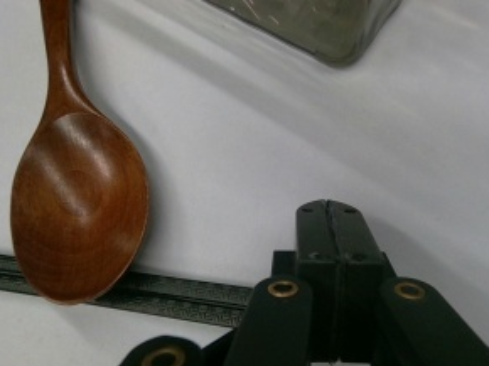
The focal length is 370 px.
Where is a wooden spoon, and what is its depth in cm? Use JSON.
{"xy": [81, 194], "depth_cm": 12.0}
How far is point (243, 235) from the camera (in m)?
0.12
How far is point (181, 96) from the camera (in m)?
0.13
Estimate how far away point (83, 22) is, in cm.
15.0
